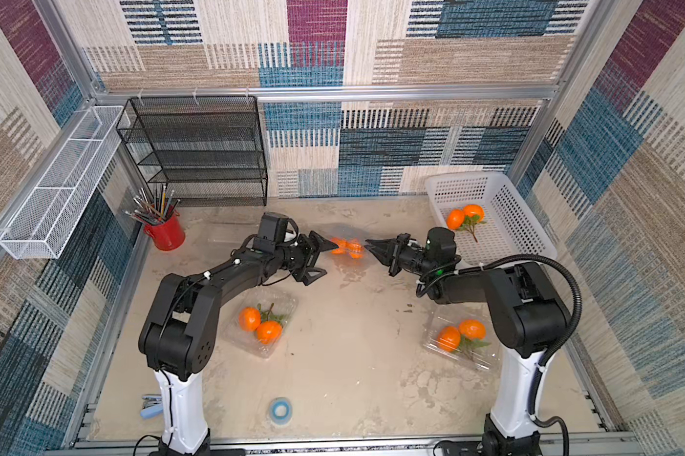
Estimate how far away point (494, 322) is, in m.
0.60
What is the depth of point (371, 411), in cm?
82.1
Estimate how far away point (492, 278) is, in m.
0.59
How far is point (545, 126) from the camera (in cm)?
103.7
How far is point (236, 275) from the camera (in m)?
0.64
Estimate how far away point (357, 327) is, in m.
0.94
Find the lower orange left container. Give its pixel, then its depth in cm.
(267, 332), 88.0 cm
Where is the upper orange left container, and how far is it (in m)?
(249, 316), 0.899 m
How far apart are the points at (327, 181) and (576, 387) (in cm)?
85.7
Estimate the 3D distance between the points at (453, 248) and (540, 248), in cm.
37.1
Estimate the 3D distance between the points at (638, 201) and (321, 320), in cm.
72.4
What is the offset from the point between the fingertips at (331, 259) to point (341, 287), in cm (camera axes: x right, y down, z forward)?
3.1, 8.3, 8.0
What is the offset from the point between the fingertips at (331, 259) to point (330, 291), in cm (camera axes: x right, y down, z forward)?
0.0, 9.2, 7.9
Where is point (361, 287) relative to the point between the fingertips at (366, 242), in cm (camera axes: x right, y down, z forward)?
-0.3, 12.4, 6.3
